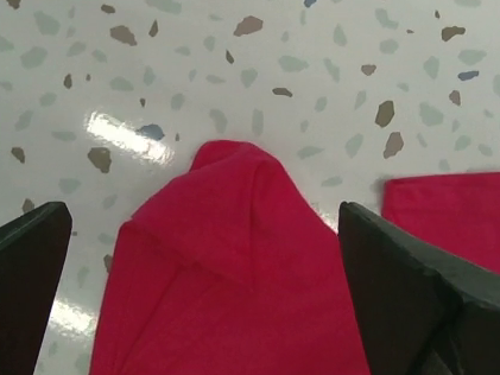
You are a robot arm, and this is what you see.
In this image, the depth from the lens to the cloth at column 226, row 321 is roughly 301 mm.
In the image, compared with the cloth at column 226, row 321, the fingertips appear higher.
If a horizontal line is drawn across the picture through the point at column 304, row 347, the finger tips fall above it.
